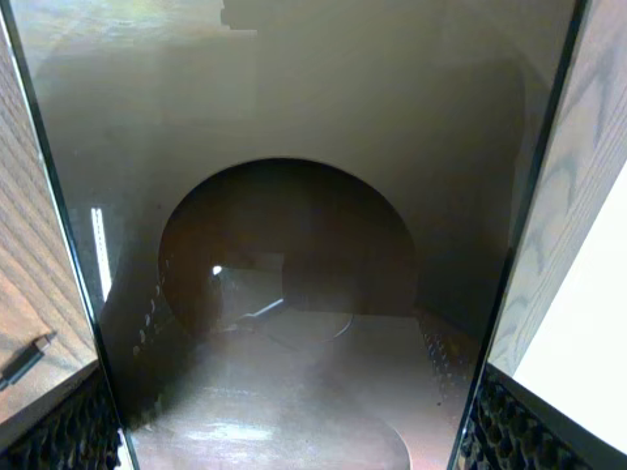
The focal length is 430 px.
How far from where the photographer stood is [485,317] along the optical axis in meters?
0.082

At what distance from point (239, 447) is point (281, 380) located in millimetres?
21

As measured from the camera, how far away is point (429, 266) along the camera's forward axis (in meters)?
0.078

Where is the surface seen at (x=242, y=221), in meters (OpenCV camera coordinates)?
(-0.012, -0.002, 0.074)

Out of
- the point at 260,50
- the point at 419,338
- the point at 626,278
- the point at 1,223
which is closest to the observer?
the point at 260,50

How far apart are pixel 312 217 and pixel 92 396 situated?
0.053 metres

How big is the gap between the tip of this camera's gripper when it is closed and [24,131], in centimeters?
16.2

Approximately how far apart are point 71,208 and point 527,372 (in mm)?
897

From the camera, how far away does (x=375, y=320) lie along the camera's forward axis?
8.2cm

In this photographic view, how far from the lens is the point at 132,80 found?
0.212 feet

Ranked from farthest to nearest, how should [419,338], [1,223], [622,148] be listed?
[622,148]
[1,223]
[419,338]

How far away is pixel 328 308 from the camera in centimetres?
8.1

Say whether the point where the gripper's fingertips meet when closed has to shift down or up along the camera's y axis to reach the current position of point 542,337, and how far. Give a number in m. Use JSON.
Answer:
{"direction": "down", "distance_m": 0.138}

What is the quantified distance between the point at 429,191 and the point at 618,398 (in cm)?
72.2

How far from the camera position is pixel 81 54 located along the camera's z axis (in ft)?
0.207

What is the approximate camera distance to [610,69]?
323mm

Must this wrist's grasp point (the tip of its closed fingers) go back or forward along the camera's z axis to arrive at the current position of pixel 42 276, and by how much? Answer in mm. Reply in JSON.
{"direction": "forward", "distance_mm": 131}

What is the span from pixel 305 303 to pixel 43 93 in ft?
0.184

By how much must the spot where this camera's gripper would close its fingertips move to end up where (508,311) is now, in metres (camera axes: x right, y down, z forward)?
(0.271, 0.071, 0.491)

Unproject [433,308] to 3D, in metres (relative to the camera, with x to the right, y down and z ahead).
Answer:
(0.023, 0.014, 0.081)

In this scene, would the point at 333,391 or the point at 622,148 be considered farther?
the point at 622,148

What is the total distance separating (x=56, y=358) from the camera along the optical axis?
0.883 feet

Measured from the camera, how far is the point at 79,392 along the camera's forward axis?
7.6 cm

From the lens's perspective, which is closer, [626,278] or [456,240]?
[456,240]

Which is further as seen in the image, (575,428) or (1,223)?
(1,223)

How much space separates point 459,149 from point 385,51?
2.0cm

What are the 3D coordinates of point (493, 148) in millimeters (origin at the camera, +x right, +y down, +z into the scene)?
(29, -14, 69)
